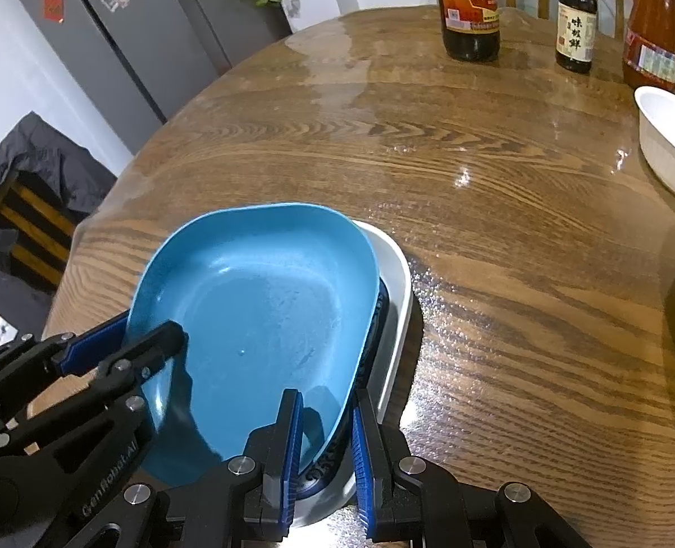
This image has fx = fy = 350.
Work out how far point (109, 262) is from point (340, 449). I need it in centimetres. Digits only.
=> 26.2
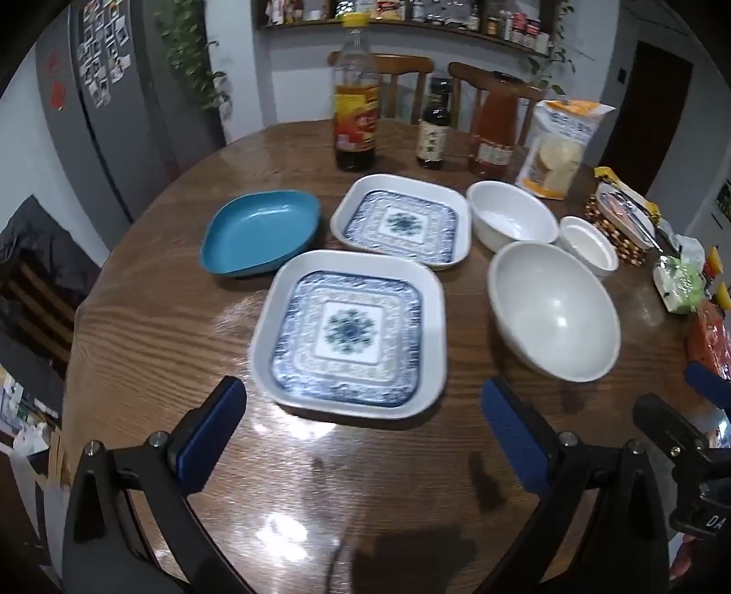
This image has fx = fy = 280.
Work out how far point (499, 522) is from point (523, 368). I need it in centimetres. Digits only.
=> 13.6
